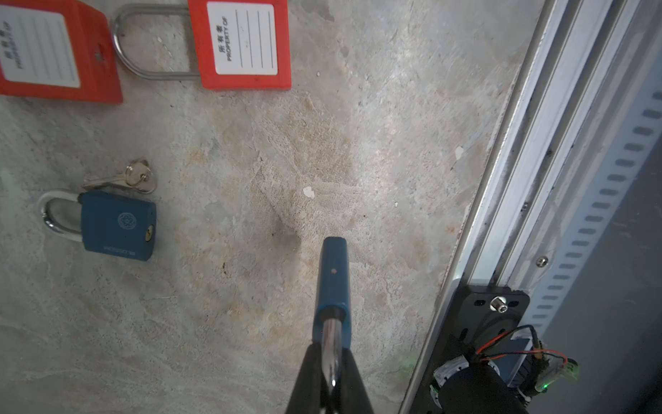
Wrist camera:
**Taking 40 centimetres as the threshold, is the bench seen at (215, 324) beyond it from the camera? Answer yes or no.**
No

**Taking 9 centimetres as the threshold, is pixel (347, 167) beyond it from the camera? Answer yes or no.**
Yes

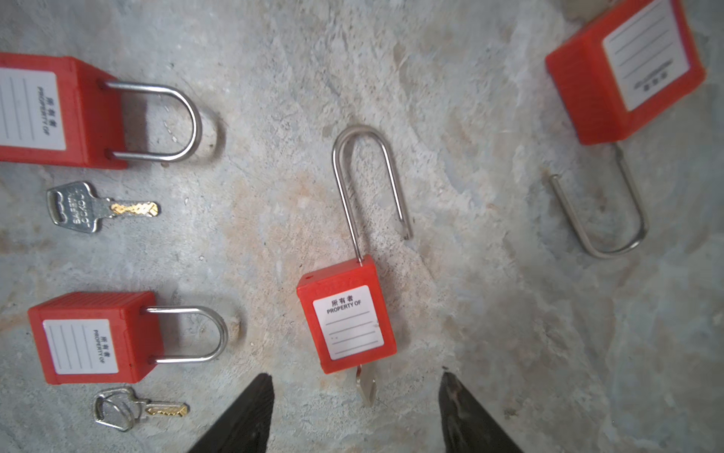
**Taking 7 centimetres as the threshold, is the red padlock seen at (347, 318) beyond it from the camera? Answer yes or no.**
Yes

**Taking 30 centimetres as the threshold, is pixel (376, 418) beyond it from the camera? Answer yes or no.**
No

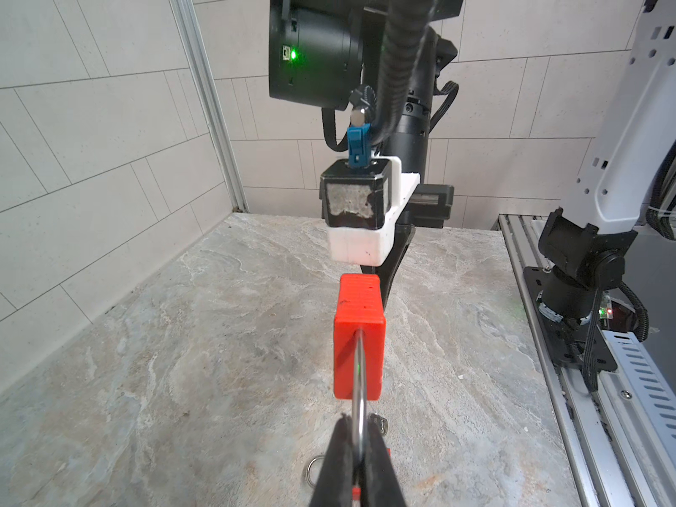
**Taking 70 centimetres as the threshold, is pixel (434, 399) beyond it from the camera? Answer yes or no.**
No

**Taking 30 centimetres as the threshold, is pixel (570, 26) beyond it from the camera? Answer yes or no.**
Yes

